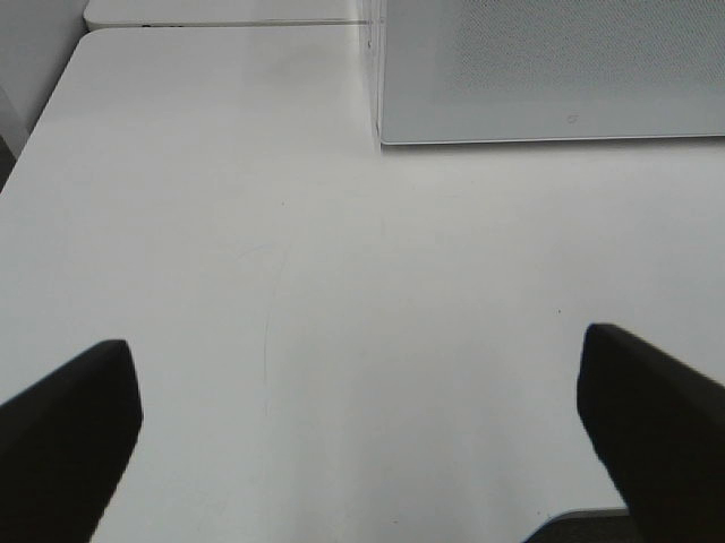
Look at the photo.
Of the spot at pixel (683, 411) and the spot at pixel (672, 341), the one sitting further away is the spot at pixel (672, 341).
The vector from the spot at pixel (674, 231) to the spot at pixel (204, 58) has a length of 52.6 centimeters.
Measured from the camera, the closer of the spot at pixel (478, 381) and the spot at pixel (454, 508) is the spot at pixel (454, 508).
The range from the camera to the spot at pixel (674, 231) is 47.6 centimeters.
The camera is separated from the spot at pixel (204, 58) by 65.9 centimeters.
The segment joining the spot at pixel (113, 326) and the spot at pixel (478, 381) has a length of 27.1 centimeters.
distance from the spot at pixel (454, 508) to the spot at pixel (683, 411) is roughly 28.1 centimeters
